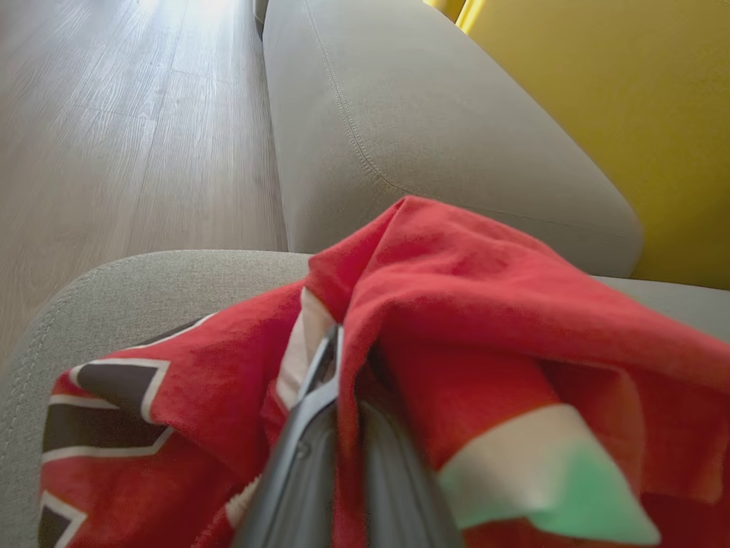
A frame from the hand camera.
(1) What distance separates the surface at (170,146) from the camera? (Unit: centimeters) Roughly is fine. Answer in JSON.
Solution: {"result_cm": 89}
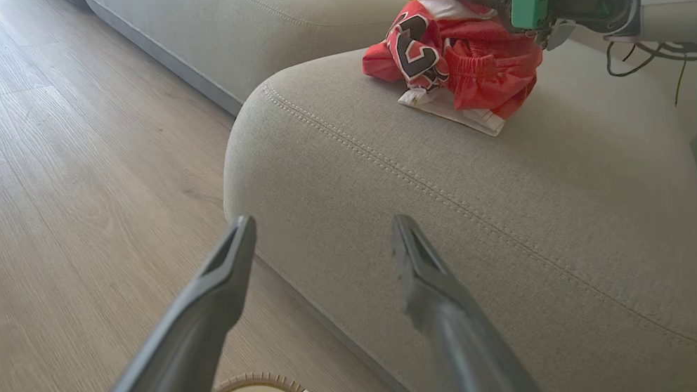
(2) What distance separates the red clothing at (454,62) from the camera? (Unit: centimeters) Roughly is fine. Answer in JSON.
Solution: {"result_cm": 34}
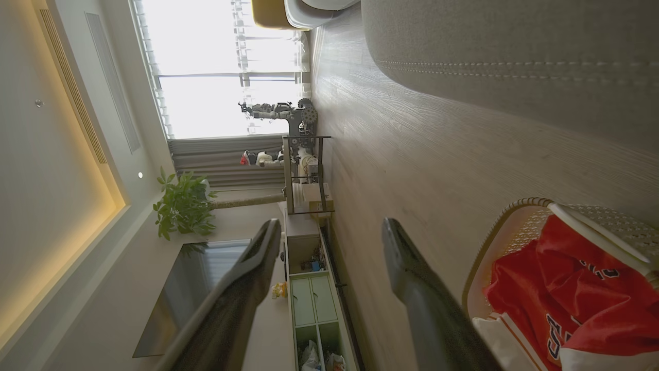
(3) What distance separates the metal shelf at (303,169) from the camera? (Unit: centimeters) Roughly is fine. Answer in JSON.
Solution: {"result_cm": 338}
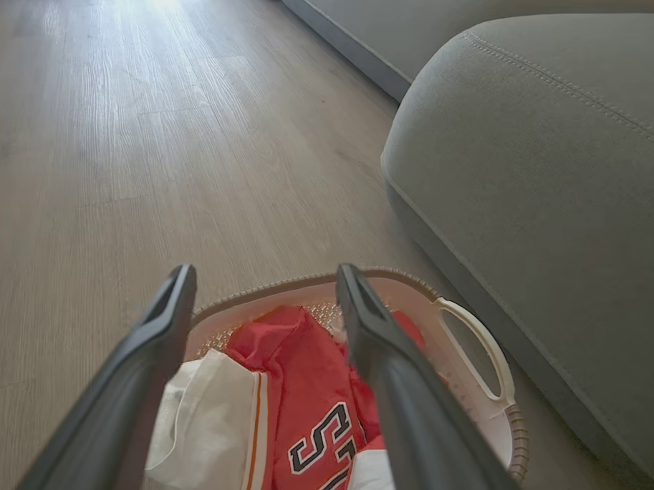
(4) What distance separates the white sleeve at (210,423) from the camera? (Unit: centimeters) Roughly is fine. Answer in JSON.
Solution: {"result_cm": 28}
